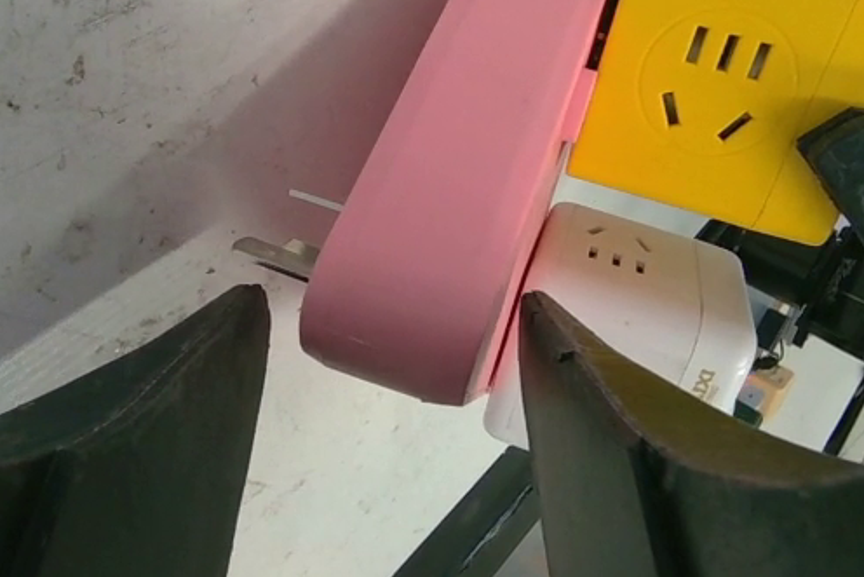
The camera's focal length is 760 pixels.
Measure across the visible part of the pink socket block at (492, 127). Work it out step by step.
True size ~ 3.1 cm
Edge pixels: (402, 96), (559, 151)
Apparent size = sqrt((559 - 402)**2 + (151 - 96)**2) = 166 px
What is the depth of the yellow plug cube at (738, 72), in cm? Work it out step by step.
True size ~ 5.1 cm
Edge pixels: (608, 33), (855, 107)
Apparent size = sqrt((855 - 608)**2 + (107 - 33)**2) = 258 px
Distance = focal length * true size / apparent size = 760 * 5.1 / 258 = 15.0 cm
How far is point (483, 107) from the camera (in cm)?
13.8
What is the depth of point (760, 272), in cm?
52.6
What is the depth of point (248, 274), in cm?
18.0
